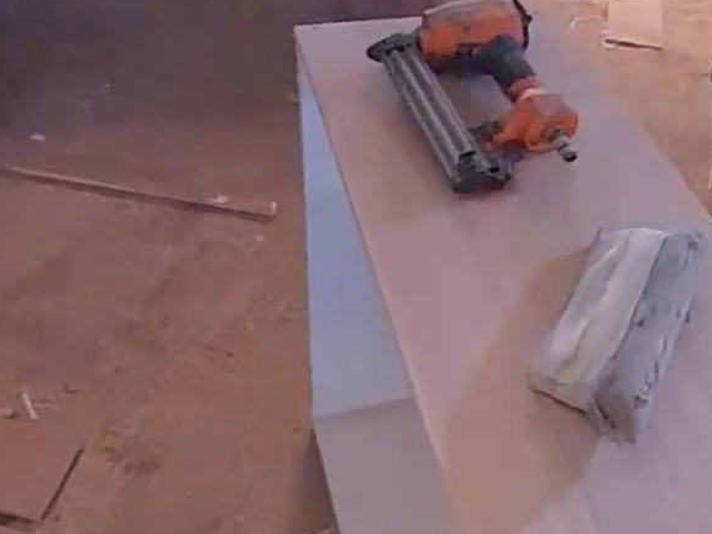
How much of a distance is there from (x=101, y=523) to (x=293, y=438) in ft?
1.152

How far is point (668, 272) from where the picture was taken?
52.9cm

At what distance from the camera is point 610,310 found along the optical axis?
1.682 ft

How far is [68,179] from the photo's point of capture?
5.803ft

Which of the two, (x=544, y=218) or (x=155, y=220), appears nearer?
(x=544, y=218)

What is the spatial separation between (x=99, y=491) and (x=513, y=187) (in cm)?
97.3

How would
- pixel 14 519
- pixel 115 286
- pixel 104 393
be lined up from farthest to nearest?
pixel 115 286
pixel 104 393
pixel 14 519

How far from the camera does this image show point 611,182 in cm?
62.6

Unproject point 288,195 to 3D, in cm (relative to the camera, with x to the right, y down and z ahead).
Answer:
(-15.7, -16.8, 175.4)

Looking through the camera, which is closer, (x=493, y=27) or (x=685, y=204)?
(x=685, y=204)

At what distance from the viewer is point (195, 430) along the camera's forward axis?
4.513 feet

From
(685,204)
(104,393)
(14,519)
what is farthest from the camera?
(104,393)

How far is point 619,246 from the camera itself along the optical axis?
0.567 meters

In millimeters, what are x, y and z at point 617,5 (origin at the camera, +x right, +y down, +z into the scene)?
(816, -814, 2246)

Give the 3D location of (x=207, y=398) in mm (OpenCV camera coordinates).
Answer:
(-282, 252, 1415)

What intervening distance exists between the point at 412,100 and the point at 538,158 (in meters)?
0.132

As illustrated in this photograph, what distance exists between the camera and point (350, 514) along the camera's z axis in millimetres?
1306

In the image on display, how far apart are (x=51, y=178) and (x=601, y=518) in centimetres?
160.7

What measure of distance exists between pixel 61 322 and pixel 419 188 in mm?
1049

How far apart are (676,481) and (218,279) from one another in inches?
47.75

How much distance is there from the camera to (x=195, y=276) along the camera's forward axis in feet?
5.188

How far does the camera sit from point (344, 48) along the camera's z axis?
76.6 centimetres
